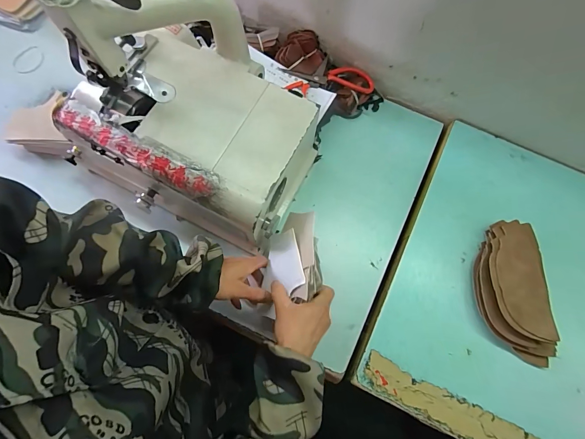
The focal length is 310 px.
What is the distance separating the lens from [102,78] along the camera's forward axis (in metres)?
0.434

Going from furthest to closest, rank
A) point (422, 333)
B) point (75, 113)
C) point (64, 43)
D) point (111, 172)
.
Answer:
point (64, 43), point (111, 172), point (422, 333), point (75, 113)

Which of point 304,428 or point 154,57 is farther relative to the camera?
point 154,57

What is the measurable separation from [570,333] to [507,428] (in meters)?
0.194

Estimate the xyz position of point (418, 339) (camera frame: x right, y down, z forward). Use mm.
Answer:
(208, 198, 515)

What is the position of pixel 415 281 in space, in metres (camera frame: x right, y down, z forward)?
(0.216, 0.108, 0.545)

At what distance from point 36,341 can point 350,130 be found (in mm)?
582

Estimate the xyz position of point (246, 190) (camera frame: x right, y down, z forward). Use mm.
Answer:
(-64, -41, 438)

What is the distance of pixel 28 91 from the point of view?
63.1cm

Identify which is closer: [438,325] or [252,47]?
[438,325]

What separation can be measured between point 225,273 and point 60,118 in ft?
1.120

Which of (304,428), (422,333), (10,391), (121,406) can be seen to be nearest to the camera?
(10,391)

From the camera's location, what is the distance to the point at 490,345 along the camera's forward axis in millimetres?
517

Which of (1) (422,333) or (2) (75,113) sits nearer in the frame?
(2) (75,113)

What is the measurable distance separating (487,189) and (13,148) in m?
0.906

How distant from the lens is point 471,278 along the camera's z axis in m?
0.544

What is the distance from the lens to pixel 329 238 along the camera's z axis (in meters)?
0.573

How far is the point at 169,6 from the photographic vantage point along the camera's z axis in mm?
385

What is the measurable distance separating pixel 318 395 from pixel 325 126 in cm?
48.6

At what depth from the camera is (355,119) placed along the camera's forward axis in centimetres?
64.9

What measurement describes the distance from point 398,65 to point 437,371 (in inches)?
21.55

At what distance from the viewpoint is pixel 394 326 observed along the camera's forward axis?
1.708 ft

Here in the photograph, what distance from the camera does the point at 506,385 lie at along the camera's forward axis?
19.72 inches
